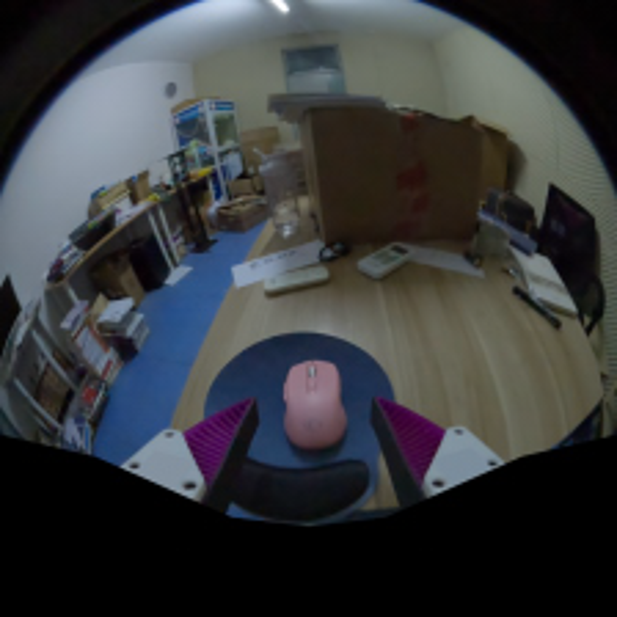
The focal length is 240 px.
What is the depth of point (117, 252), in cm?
159.4
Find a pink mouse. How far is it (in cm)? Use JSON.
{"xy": [315, 420], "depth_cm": 21.2}
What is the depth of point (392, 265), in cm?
43.1
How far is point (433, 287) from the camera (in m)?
0.39
